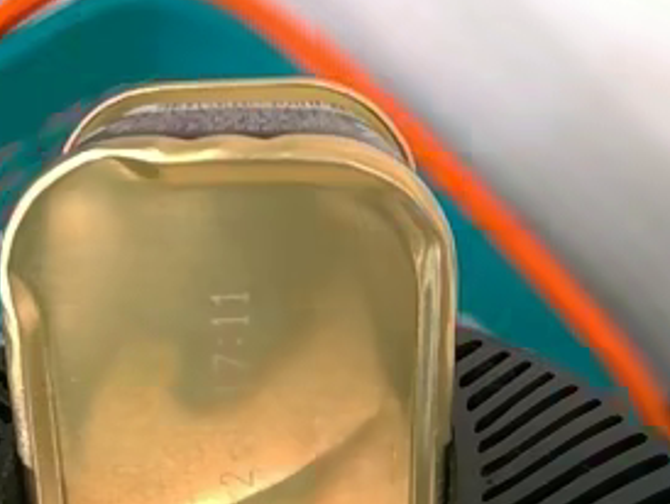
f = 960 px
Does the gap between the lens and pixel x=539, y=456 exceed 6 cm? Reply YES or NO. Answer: YES
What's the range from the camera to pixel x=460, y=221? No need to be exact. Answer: roughly 35 cm
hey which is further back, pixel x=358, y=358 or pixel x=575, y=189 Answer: pixel x=575, y=189
